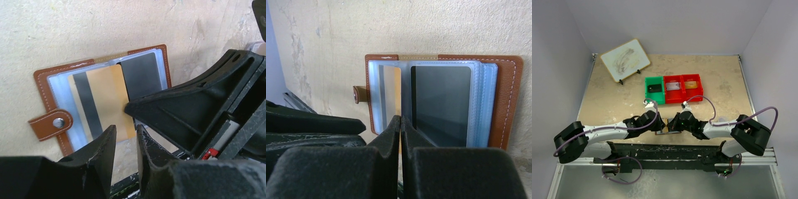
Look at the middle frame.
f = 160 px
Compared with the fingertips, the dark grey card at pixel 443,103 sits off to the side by 3.3 centimeters right.
